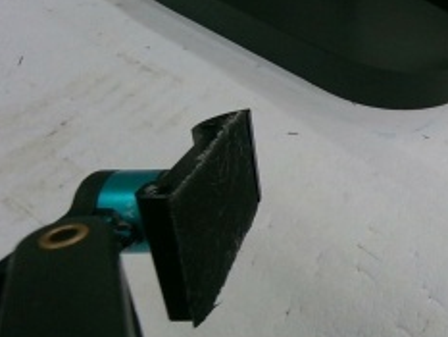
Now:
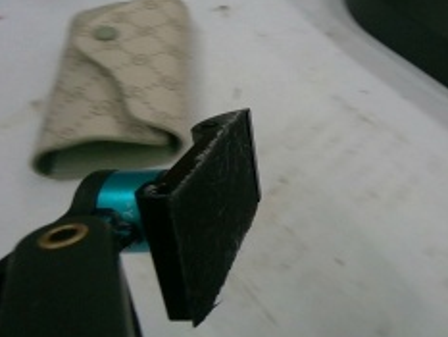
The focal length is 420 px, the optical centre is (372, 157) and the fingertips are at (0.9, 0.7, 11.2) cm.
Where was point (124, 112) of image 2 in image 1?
out of view
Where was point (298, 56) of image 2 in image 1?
[86, 25]
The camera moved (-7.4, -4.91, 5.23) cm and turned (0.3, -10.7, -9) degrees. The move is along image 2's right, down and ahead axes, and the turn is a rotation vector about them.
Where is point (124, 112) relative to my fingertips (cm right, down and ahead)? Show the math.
In image 1: out of view, so can't triangulate
Depth ≈ 19.4 cm
Right of the camera = (x - centre x) * depth / focal length = (124 - 372) * 19.4 / 420 = -11.5 cm
Down from the camera = (y - centre y) * depth / focal length = (112 - 157) * 19.4 / 420 = -2.1 cm
From the fingertips = (right, down, depth) - fingertips = (-11.5, -2.1, 19.4) - (0.9, 0.7, 11.2) = (-12.4, -2.8, 8.2) cm
Would the fingertips close on that exact spot? no
